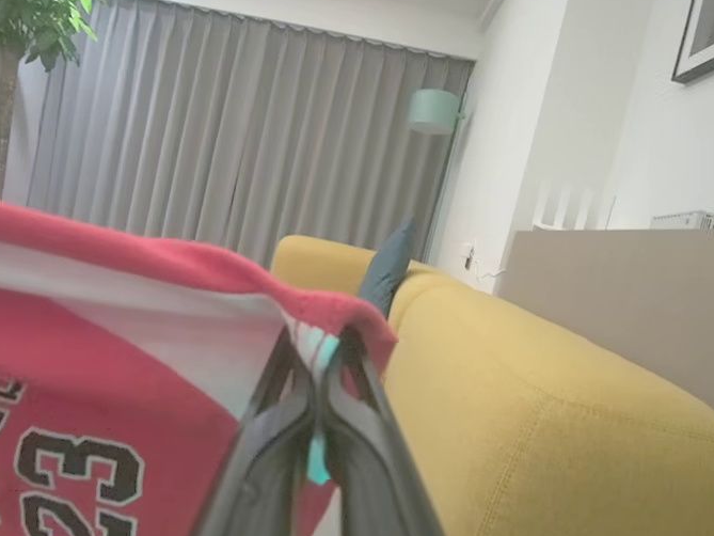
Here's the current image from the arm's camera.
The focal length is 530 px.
pixel x=637, y=317 ↔ pixel x=239, y=111 distance (meters): 3.41
pixel x=273, y=225 camera distance (meters): 3.87
spatial distance pixel x=165, y=140 to pixel x=273, y=225 (meters): 1.01
